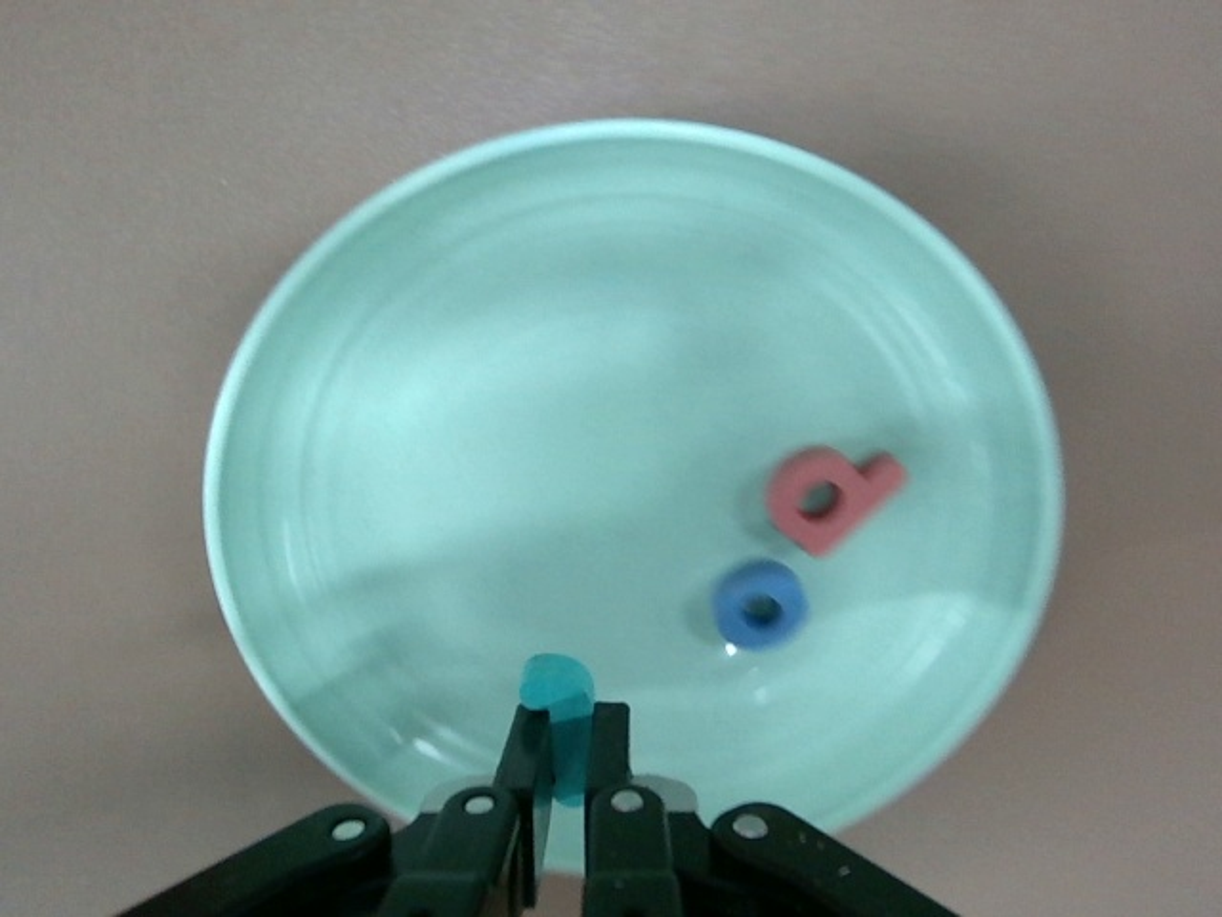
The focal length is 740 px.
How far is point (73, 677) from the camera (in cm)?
21.4
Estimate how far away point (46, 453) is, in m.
0.189
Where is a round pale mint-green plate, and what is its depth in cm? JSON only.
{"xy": [510, 409], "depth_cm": 18.2}
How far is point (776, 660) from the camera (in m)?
0.208
